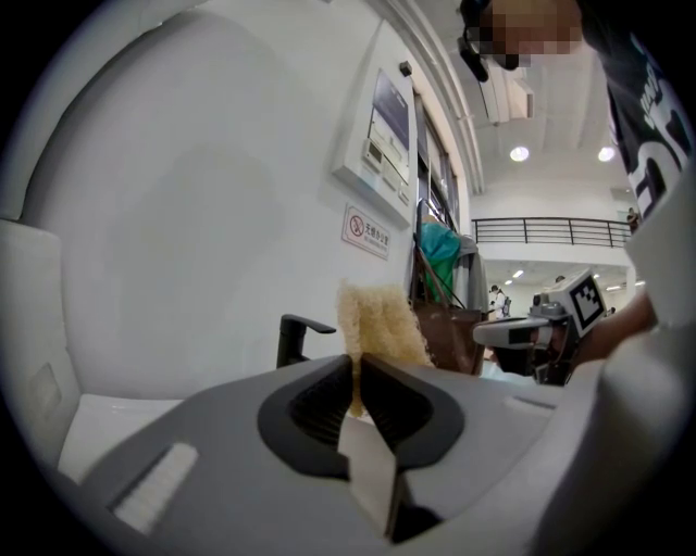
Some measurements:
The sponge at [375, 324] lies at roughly 11.4 centimetres from the camera.
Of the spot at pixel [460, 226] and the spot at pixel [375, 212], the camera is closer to the spot at pixel [375, 212].
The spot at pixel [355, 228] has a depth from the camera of 48.9 centimetres.
